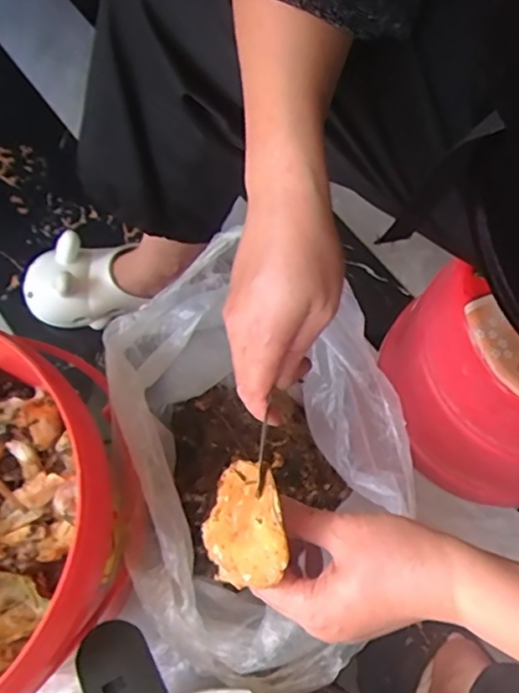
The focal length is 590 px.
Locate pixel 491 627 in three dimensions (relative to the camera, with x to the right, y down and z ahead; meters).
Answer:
(0.115, 0.139, 0.284)

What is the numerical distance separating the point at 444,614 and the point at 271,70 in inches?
12.42

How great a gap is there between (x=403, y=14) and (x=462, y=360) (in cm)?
29.6

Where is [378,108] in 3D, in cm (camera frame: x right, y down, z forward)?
(8.5, -17.0, 42.8)

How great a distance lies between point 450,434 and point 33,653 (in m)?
0.448

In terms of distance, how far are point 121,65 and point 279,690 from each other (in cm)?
53.7

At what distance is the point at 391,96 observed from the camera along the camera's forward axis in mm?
426

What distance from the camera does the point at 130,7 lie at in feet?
1.441

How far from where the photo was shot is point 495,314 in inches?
21.37

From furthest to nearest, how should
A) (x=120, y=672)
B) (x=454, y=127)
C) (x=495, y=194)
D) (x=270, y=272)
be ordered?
(x=120, y=672) → (x=454, y=127) → (x=495, y=194) → (x=270, y=272)

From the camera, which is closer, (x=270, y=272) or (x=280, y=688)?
(x=270, y=272)

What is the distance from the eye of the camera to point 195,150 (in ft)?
1.760

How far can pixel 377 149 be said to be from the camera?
17.32 inches

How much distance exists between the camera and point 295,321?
351 mm

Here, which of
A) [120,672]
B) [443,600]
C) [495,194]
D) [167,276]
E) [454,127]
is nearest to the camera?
[443,600]

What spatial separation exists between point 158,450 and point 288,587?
8.33 inches

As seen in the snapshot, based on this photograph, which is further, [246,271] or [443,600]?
[246,271]

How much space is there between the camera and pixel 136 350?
589 millimetres

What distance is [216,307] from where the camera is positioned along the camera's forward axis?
1.878 feet

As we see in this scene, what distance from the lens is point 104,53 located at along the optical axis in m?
0.562

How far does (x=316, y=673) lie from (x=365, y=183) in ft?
1.348

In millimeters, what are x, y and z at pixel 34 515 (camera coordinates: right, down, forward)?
(-196, 148, 516)
